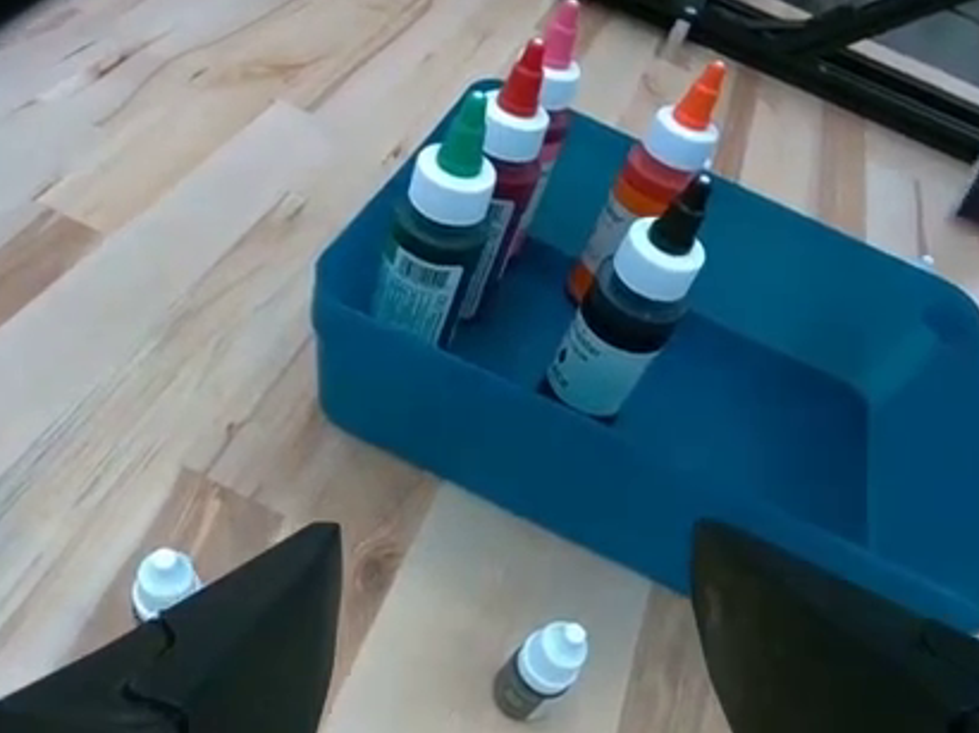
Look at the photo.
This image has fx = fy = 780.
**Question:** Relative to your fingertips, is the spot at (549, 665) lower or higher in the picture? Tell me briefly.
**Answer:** The spot at (549, 665) is lower in the picture.

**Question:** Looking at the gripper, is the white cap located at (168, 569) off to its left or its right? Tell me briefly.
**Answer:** Should be left.

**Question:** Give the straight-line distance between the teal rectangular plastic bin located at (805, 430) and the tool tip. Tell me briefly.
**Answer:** Estimated at 31.2 cm.

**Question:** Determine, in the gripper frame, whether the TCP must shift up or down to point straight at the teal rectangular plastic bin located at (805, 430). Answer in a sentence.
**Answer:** You'd move down.

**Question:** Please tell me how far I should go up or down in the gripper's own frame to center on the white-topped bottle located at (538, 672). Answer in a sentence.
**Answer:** Move the gripper 9.2 cm down.

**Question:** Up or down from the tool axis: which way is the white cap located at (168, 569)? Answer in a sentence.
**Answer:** Move the gripper down.

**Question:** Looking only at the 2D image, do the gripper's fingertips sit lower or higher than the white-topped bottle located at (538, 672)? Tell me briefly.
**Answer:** In the 2D image, the gripper's fingertips appear higher than the white-topped bottle located at (538, 672).

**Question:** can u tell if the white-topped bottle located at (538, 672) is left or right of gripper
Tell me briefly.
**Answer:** Right, no doubt.

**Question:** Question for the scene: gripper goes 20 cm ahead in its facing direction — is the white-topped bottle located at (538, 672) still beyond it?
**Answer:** No.

